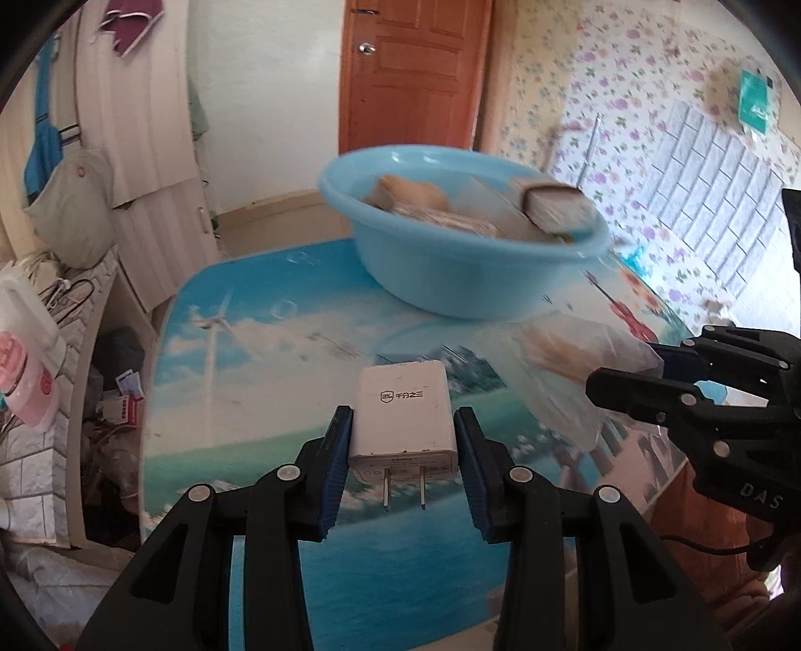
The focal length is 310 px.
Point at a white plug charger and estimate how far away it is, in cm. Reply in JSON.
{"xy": [402, 408], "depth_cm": 11.0}
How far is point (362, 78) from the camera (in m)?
1.145
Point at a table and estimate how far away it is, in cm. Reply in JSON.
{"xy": [240, 380], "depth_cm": 18.2}
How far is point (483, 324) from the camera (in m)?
0.232
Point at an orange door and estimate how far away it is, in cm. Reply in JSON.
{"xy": [416, 74], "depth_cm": 123.2}
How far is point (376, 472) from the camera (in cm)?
10.5
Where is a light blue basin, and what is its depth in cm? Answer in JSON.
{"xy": [466, 250], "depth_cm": 17.5}
